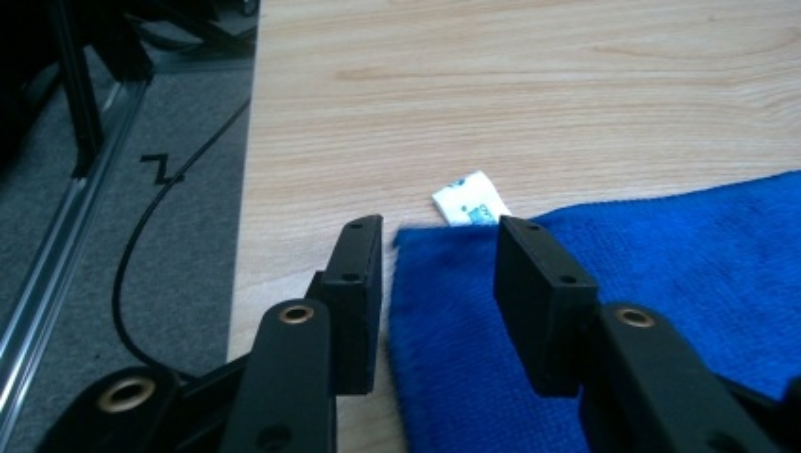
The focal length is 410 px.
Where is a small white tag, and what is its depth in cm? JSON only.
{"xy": [469, 201], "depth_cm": 14.2}
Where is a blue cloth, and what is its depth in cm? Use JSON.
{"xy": [694, 253], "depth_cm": 12.6}
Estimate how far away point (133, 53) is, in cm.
106.5
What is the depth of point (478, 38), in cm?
19.4
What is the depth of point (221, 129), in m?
1.03
